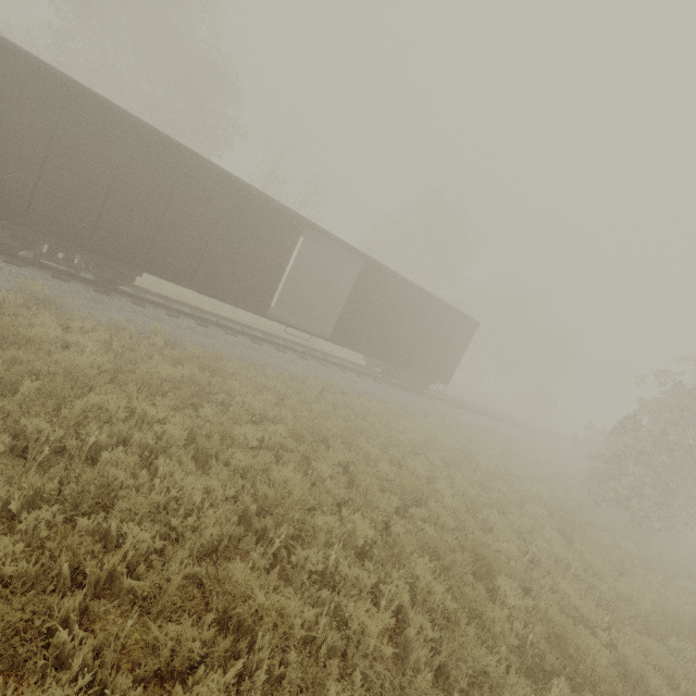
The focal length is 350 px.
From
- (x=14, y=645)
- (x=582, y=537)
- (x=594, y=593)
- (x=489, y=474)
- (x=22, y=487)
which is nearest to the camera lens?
(x=14, y=645)

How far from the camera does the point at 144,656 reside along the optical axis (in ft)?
9.33

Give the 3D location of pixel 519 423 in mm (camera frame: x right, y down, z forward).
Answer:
(13397, 5912, 27219)

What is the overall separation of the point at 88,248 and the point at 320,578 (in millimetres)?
9905

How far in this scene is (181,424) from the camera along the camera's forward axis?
18.6 feet

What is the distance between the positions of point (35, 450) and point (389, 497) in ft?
20.1

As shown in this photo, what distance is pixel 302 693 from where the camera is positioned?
3125mm

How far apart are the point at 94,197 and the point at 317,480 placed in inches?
358

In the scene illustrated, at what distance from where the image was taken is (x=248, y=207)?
10.8 m

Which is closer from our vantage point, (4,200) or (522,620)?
(522,620)

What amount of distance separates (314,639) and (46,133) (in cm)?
1156

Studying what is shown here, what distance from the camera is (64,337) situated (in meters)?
7.37

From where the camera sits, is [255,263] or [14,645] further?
[255,263]

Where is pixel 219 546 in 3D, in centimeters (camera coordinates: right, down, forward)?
(-165, 254, 445)

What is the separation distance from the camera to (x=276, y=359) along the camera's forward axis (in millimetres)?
12898

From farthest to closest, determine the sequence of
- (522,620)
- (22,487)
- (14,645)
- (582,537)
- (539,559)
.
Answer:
(582,537), (539,559), (522,620), (22,487), (14,645)

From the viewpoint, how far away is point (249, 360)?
455 inches

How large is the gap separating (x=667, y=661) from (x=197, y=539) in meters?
7.59

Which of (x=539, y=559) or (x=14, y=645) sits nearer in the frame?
(x=14, y=645)

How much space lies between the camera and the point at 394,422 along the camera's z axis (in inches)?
484

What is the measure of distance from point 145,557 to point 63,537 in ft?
2.96
